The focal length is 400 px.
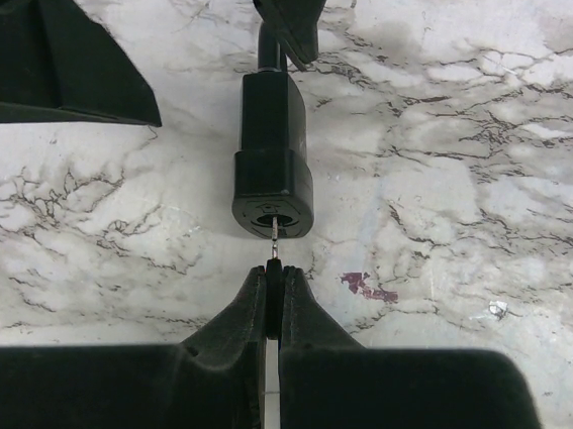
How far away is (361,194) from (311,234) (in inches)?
1.15

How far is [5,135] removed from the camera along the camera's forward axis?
209 mm

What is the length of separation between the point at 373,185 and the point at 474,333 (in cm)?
7.7

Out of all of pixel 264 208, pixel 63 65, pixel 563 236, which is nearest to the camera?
pixel 63 65

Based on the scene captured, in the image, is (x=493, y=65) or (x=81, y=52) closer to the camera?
(x=81, y=52)

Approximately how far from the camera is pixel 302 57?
0.122 m

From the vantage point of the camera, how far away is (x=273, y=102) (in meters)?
0.135

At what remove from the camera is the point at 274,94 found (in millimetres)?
136

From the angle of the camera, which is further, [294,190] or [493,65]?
[493,65]

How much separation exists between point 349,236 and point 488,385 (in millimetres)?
147

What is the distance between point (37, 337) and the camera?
7.26 inches

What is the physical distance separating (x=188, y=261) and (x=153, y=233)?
0.074 ft

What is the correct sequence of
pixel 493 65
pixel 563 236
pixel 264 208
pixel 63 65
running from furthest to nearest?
pixel 493 65, pixel 563 236, pixel 264 208, pixel 63 65

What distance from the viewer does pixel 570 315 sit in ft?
0.521

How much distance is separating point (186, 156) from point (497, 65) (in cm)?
15.5

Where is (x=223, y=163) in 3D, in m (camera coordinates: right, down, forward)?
(-0.030, -0.025, 0.191)

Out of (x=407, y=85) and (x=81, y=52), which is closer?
(x=81, y=52)

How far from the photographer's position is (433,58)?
190 millimetres

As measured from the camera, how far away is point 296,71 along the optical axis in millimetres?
197

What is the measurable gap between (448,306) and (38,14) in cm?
17.2

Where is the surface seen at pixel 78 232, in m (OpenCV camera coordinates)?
(-0.100, 0.009, 0.193)

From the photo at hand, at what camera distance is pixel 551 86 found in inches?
7.10

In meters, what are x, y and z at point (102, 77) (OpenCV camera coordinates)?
(-0.055, -0.041, 0.121)
